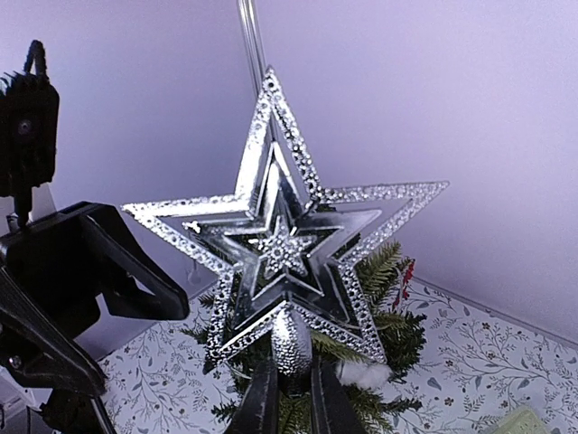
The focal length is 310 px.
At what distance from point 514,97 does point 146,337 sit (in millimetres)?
890

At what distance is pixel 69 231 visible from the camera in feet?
0.445

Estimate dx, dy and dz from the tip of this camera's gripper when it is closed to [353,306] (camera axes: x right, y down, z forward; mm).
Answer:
(19, -23, 0)

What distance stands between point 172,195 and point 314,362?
0.684 meters

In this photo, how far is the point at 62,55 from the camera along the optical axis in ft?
1.388

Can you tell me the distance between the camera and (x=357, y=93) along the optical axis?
59.4cm

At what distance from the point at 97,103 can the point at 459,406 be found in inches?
34.66

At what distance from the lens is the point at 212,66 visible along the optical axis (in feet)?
2.191

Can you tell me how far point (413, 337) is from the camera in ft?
0.953

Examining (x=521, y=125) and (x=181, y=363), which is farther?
(x=181, y=363)

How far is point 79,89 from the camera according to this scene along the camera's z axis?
18.64 inches

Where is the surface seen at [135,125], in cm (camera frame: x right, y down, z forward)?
(-33.3, -19.3, 58.3)

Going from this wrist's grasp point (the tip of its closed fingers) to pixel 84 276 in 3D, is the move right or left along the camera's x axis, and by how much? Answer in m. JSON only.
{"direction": "left", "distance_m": 0.122}

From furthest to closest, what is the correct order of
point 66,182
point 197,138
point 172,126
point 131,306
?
point 197,138, point 172,126, point 66,182, point 131,306

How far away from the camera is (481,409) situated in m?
0.384

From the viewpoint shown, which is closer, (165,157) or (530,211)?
(530,211)

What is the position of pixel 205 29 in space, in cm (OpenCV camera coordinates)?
(-20.2, -44.0, 62.0)

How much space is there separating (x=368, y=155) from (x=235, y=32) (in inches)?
18.00

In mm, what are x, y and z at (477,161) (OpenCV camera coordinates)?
(332, -96, 474)

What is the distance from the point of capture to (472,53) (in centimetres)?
38.9

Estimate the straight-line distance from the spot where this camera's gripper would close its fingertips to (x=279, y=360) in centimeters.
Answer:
1.3

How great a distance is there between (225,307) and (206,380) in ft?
1.829

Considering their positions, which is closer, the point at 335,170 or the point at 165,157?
the point at 165,157

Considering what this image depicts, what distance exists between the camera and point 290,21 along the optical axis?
24.08 inches

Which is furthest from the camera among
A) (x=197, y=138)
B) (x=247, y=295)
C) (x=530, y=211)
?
(x=197, y=138)

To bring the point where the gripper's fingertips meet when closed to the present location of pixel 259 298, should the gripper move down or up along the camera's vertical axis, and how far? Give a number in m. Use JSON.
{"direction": "up", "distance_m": 0.028}

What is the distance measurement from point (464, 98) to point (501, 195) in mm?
185
